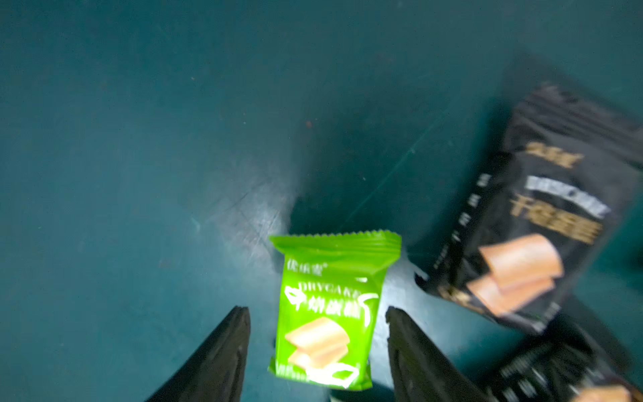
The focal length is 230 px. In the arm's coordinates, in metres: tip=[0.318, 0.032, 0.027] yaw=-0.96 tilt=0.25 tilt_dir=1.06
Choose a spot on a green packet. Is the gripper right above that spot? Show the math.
Green packet: pixel (333, 264)
Going straight down, the gripper lands at: (320, 318)
Error right in the image: about 0.005 m
Error up in the image: about 0.025 m
Image right, in the arm's axes = (cos(yaw), sin(yaw)) = (cos(-0.96), sin(-0.96)) = (0.574, -0.819)
Image up, in the arm's axes = (-sin(yaw), cos(yaw)) = (0.819, 0.574)
Move = error right * image right + error up * image up = 0.005 * (0.574, -0.819) + 0.025 * (0.819, 0.574) = (0.023, 0.010) m
New position = tip + move = (0.318, 0.032) + (0.023, 0.010) = (0.341, 0.042) m
Distance to move = sqrt(0.023^2 + 0.010^2) = 0.025 m
Lined up (within 0.02 m)? 0.025 >= 0.02, so no
